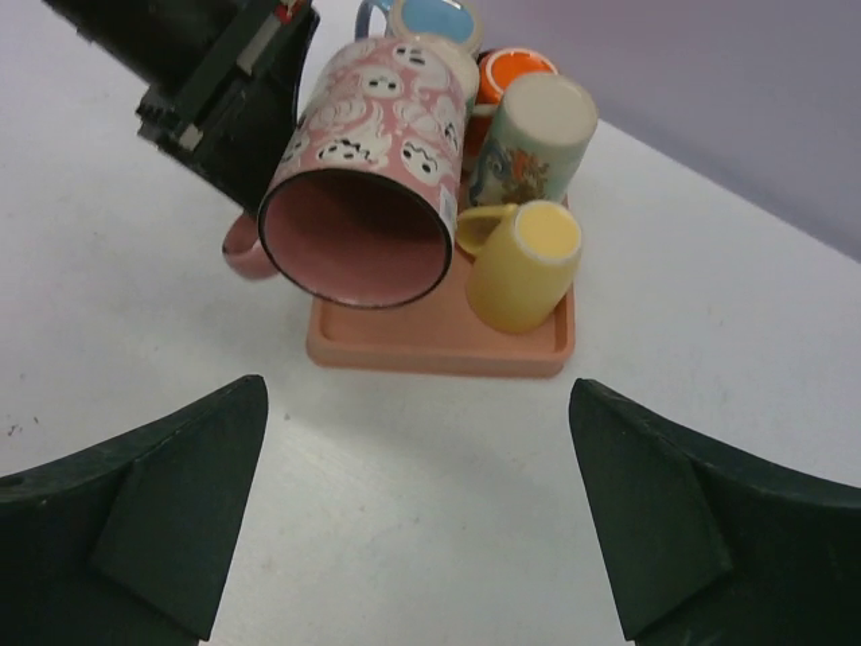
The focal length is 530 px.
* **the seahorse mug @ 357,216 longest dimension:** 5.3 inches
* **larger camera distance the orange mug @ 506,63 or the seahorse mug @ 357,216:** the orange mug
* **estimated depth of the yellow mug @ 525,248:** 15.1 inches
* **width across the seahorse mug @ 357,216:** 3.3 inches
